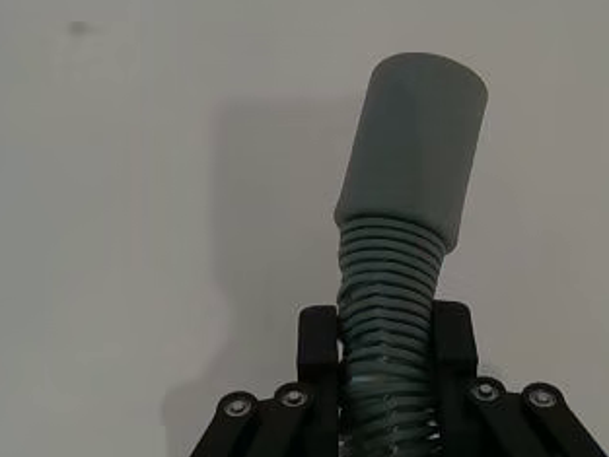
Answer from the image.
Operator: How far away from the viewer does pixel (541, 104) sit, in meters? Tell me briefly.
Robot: Pixel (541, 104) lies at roughly 0.258 meters from the camera.
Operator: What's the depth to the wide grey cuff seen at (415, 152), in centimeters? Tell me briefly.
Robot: The range from the camera to the wide grey cuff seen at (415, 152) is 16.8 centimeters.
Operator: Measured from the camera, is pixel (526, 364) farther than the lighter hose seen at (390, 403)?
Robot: yep
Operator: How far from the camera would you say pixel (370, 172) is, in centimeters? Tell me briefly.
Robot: Pixel (370, 172) has a depth from the camera of 17.0 centimeters.
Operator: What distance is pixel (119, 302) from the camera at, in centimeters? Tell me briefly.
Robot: Seen from the camera, pixel (119, 302) lies at a depth of 22.5 centimeters.
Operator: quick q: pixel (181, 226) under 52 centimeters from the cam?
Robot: yep
